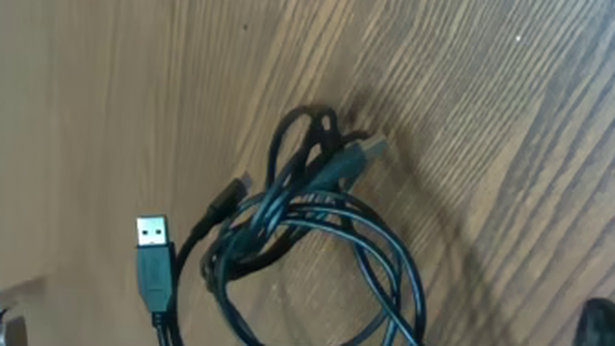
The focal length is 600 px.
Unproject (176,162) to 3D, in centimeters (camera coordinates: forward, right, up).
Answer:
(54.0, -11.9, 1.1)

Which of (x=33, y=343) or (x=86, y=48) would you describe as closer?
(x=86, y=48)

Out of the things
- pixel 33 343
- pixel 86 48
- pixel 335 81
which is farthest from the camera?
pixel 33 343

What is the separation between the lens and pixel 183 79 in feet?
1.584

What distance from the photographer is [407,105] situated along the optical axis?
308mm

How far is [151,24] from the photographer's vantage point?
19.73 inches

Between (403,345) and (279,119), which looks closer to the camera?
(403,345)

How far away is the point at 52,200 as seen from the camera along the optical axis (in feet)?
3.033

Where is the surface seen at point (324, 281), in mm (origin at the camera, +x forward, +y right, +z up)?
(414, 11, -72)

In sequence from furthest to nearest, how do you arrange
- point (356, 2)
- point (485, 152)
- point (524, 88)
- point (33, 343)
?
point (33, 343) > point (356, 2) > point (485, 152) > point (524, 88)

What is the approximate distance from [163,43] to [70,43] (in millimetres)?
236

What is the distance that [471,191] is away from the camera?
0.966 feet

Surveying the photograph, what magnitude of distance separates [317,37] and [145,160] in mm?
306

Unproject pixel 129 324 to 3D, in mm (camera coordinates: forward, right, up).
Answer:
(782, -230, -194)

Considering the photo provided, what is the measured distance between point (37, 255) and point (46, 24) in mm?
497

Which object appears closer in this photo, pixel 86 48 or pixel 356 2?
pixel 356 2

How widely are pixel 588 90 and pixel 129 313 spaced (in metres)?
0.665

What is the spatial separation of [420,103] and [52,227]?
83.0 cm

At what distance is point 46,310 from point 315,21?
39.62 inches

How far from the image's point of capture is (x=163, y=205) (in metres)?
0.589

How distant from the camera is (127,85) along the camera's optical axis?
0.575 meters

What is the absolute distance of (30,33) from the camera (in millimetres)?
701

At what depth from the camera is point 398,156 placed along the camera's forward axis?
12.81 inches
